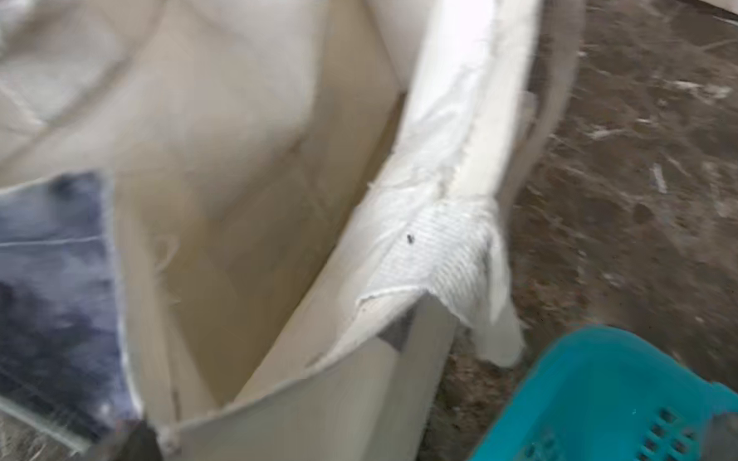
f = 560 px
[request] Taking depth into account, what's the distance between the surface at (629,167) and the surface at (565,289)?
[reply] roughly 113 mm
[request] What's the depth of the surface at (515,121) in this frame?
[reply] roughly 175 mm
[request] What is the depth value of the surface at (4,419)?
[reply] roughly 444 mm
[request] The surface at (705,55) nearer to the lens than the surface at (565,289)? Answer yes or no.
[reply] no
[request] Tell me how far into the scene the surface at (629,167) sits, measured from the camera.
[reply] roughly 416 mm
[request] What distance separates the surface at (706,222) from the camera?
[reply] roughly 379 mm
